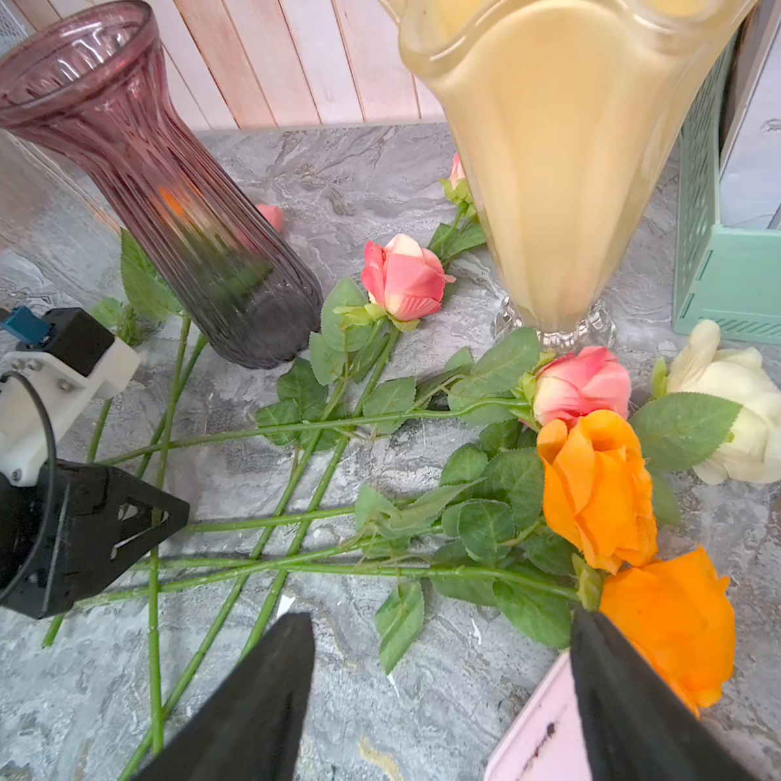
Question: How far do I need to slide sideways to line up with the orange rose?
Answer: 3.9 in right

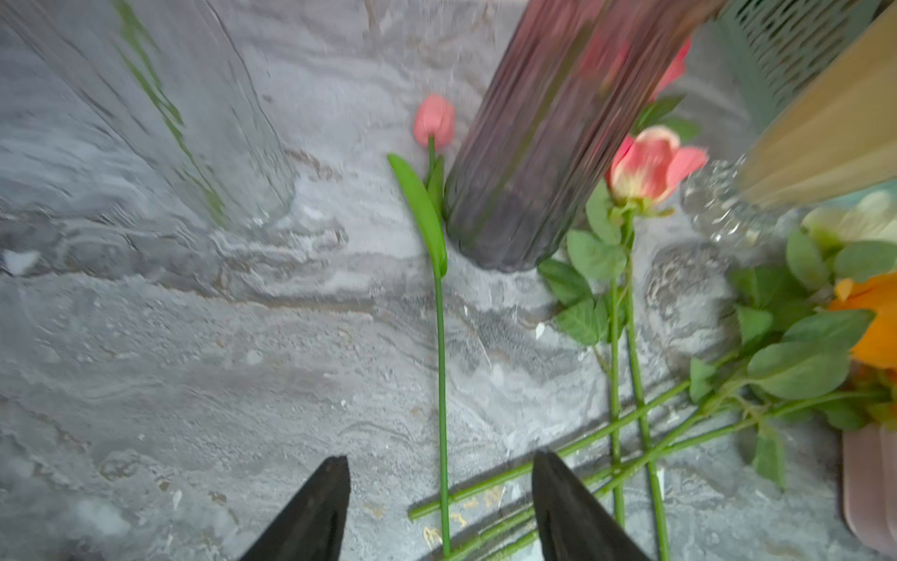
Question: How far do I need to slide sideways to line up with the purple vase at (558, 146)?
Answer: 2.3 in right

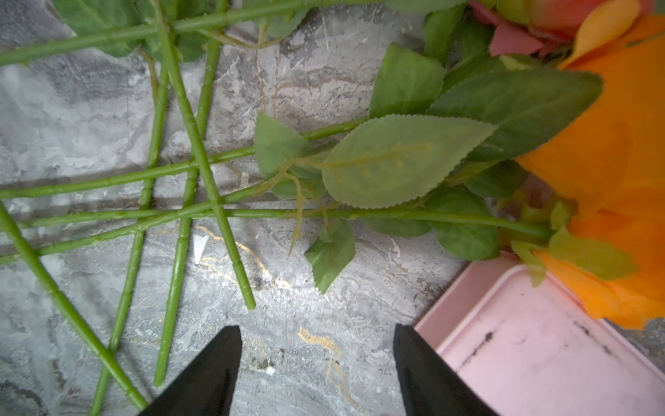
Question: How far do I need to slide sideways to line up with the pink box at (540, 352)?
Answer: 4.7 in right

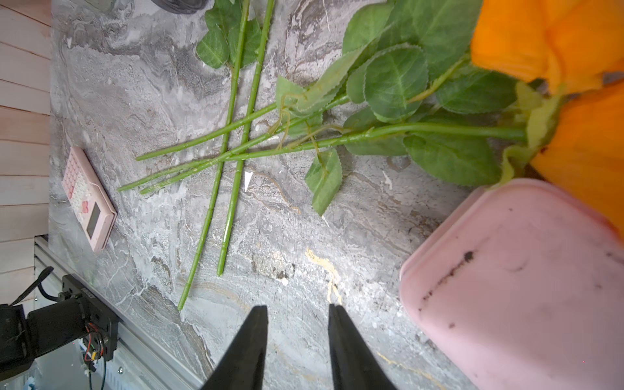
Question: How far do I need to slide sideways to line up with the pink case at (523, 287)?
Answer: 4.0 in right

